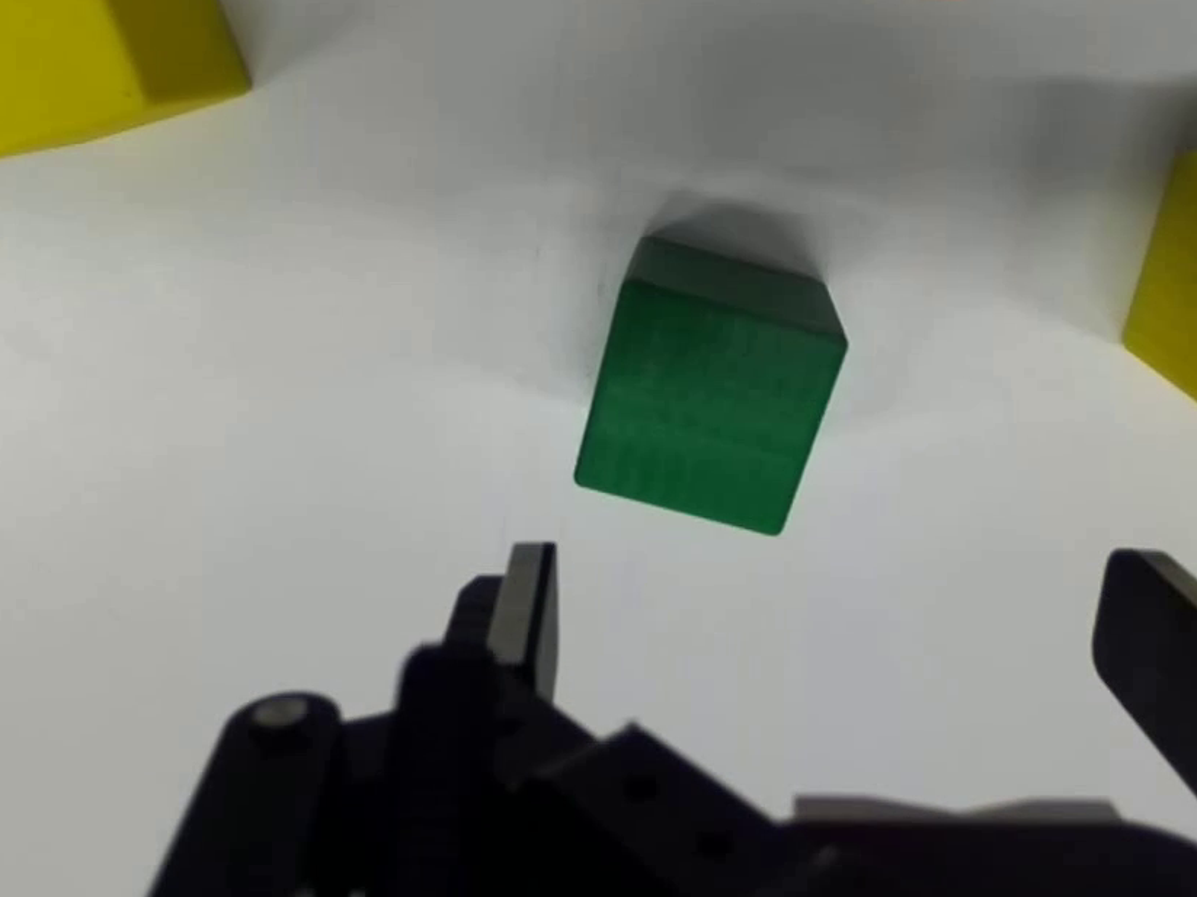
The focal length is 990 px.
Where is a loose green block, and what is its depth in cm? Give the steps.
Pixel: (709, 399)
Opposite edges: (602, 354), (826, 412)
Size in the image = sqrt((826 - 602)**2 + (412 - 354)**2) = 231 px
True size ~ 5.0 cm
Distance from the camera = focal length * true size / size in the image = 990 * 5.0 / 231 = 21.4 cm
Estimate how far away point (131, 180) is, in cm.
25.7
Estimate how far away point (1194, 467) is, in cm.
26.6
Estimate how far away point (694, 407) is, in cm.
21.6
